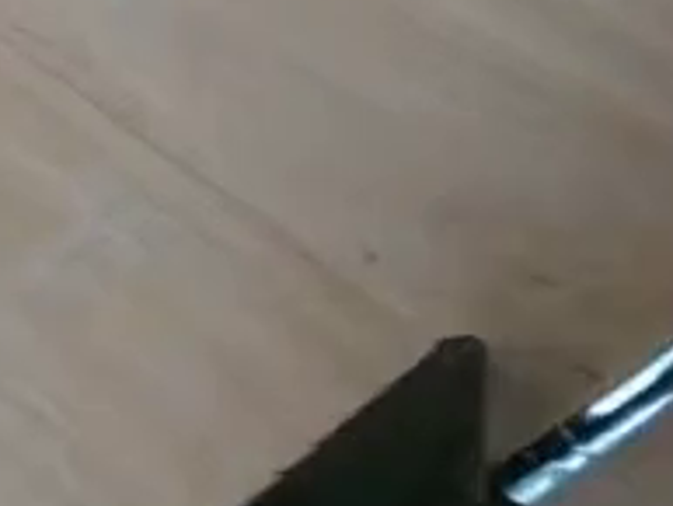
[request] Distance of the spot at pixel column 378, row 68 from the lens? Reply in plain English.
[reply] About 4.5 in from the camera.
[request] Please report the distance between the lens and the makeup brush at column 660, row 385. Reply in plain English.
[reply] Its depth is about 4.4 in.
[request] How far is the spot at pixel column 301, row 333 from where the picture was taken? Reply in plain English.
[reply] 4.7 in, roughly.
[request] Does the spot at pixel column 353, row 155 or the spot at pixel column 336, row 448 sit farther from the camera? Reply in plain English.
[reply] The spot at pixel column 353, row 155 is more distant.
